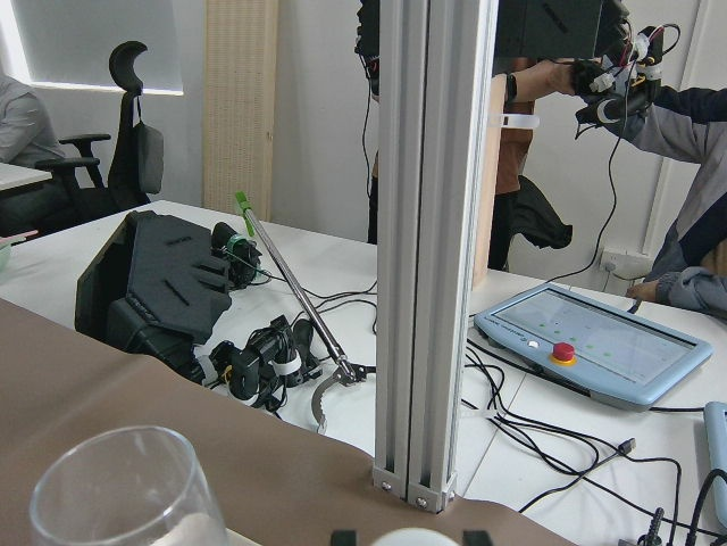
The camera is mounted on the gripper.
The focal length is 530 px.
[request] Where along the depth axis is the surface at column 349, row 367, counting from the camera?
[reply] It's roughly 0.763 m from the lens.
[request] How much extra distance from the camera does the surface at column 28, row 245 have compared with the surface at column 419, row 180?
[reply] About 0.925 m further away.
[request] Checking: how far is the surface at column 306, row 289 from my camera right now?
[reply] 1.045 m, roughly.
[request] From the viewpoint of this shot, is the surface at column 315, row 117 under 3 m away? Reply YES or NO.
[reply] YES
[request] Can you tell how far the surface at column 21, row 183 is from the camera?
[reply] The camera is 1.823 m from the surface at column 21, row 183.
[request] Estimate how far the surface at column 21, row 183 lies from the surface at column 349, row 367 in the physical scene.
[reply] I get 1.643 m.
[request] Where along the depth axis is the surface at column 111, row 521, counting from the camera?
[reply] Roughly 0.236 m from the viewpoint.
